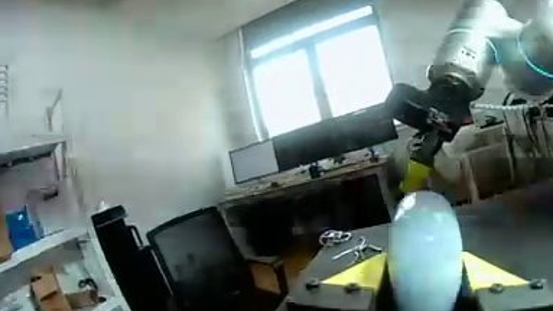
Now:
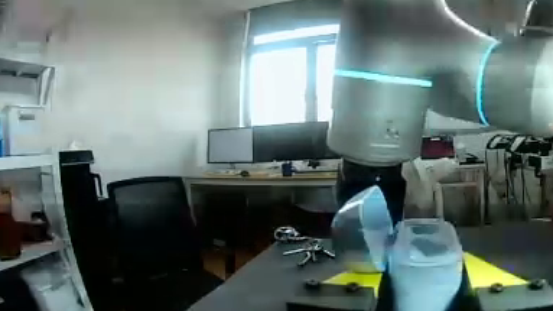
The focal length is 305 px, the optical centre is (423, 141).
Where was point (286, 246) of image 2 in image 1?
[334, 250]
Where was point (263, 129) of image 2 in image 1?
[282, 138]
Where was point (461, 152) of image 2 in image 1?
[479, 116]
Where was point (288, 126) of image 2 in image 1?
[305, 129]
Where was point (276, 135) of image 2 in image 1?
[296, 140]
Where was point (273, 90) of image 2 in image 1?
[283, 96]
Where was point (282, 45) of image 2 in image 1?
[280, 52]
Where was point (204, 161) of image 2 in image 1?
[232, 183]
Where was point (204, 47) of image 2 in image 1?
[203, 74]
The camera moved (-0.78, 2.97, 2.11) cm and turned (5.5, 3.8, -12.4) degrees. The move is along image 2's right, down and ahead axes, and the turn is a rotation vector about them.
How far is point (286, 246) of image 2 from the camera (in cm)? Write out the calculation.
Match in image 1: (334, 250)
Lens distortion: too large to triangulate
Depth ≈ 62.3 cm
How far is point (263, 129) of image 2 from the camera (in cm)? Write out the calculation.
Match in image 1: (282, 138)
Lens distortion: too large to triangulate
Depth ≈ 246.7 cm
